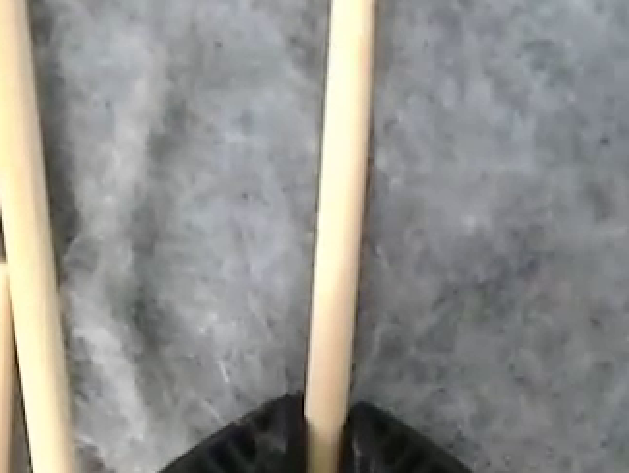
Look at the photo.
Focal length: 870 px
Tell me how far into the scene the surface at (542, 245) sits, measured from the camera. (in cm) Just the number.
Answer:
11.2
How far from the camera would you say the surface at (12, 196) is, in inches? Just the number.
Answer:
4.7
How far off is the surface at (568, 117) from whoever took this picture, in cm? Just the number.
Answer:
11.0
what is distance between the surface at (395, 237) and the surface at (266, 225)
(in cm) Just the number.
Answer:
1.8
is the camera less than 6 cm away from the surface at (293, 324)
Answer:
No
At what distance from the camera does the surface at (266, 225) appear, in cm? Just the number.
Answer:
11.8
